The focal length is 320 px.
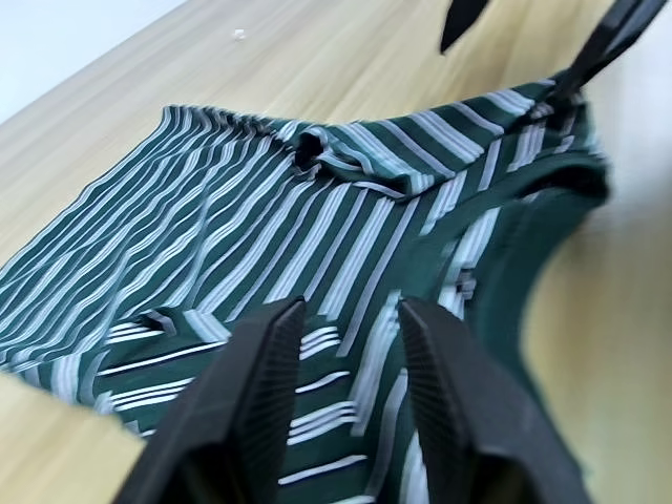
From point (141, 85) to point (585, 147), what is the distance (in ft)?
1.93

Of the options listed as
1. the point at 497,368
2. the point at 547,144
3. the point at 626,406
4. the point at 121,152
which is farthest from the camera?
the point at 121,152

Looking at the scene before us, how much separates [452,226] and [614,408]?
0.11 metres

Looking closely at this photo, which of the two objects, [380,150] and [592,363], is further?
[380,150]

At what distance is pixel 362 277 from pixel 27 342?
23.2 centimetres

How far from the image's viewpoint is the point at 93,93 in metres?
0.53

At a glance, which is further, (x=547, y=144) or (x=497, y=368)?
(x=547, y=144)

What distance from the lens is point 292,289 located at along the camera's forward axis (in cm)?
18.5

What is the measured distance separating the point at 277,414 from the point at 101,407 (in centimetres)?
15.4

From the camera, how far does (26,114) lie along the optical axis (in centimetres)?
56.0

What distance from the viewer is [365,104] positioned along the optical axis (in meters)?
0.30

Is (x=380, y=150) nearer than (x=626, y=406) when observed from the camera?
No

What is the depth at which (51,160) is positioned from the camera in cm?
40.5

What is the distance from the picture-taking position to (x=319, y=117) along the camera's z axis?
0.30 m

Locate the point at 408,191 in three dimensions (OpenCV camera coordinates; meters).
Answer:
(0.042, -0.051, 0.201)

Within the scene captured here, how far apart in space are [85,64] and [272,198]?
75.0cm

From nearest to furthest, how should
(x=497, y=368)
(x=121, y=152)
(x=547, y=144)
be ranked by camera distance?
1. (x=497, y=368)
2. (x=547, y=144)
3. (x=121, y=152)

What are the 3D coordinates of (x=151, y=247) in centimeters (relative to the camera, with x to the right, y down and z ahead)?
(-14.6, -1.9, 24.3)

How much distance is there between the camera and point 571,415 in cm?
12.5

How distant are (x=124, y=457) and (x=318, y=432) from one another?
10.0cm

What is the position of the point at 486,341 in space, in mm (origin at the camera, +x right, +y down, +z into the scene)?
(62, 30, 138)

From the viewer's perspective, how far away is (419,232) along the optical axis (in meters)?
0.18

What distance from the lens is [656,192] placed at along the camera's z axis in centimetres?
17.1
